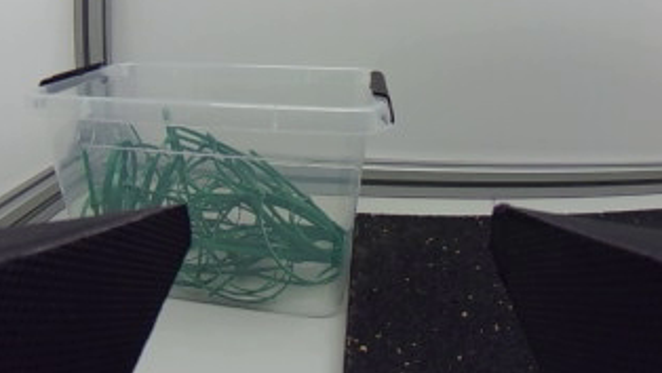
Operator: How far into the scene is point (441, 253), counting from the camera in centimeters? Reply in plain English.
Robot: Somewhere near 45.3 centimeters.
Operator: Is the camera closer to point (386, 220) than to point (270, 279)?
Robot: no
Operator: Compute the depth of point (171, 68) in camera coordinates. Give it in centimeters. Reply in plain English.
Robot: It's about 46.9 centimeters away.
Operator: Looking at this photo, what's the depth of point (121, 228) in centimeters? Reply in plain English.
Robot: Looks like 7.9 centimeters.
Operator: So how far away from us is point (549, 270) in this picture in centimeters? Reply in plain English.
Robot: It's 8.1 centimeters away.
